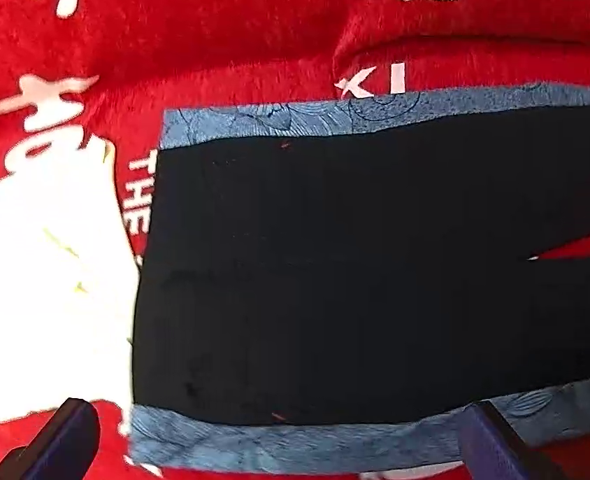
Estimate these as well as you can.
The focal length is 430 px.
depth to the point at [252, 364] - 0.33 metres
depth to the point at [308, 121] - 0.42 metres
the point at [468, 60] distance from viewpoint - 0.44 metres
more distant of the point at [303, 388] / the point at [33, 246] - the point at [33, 246]
